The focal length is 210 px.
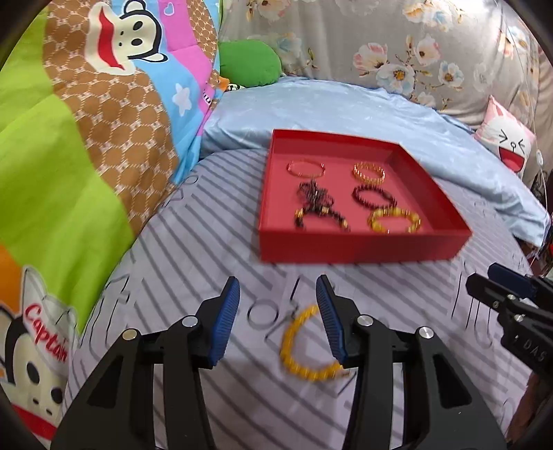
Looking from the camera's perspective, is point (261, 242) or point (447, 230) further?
point (447, 230)

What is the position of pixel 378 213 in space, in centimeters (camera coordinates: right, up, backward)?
(13.2, 1.5, -25.2)

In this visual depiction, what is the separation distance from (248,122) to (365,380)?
17.37 inches

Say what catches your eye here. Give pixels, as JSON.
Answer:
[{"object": "amber bracelet", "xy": [394, 221]}, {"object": "dark red bracelet", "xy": [375, 197]}, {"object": "gold chain bracelet", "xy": [369, 171]}, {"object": "pink cartoon pillow", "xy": [508, 145]}, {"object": "thin gold bangle", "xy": [306, 169]}, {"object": "yellow bead bracelet", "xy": [294, 346]}]

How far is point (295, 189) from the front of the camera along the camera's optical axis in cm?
29.2

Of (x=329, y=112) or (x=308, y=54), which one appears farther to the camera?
(x=308, y=54)

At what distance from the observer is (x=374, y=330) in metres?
0.07

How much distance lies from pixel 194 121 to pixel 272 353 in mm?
400

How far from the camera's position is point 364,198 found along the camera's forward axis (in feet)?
0.93

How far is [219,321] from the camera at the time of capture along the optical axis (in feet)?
0.27

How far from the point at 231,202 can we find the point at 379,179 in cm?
23.3

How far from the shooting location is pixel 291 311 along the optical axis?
0.556 ft

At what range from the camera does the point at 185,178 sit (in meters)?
0.32

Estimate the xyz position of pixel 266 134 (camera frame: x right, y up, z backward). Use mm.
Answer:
(-19, 170, -374)

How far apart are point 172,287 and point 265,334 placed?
96 millimetres

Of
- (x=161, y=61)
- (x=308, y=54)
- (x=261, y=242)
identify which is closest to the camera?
(x=261, y=242)

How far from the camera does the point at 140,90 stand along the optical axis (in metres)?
0.21

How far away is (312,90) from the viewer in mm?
738
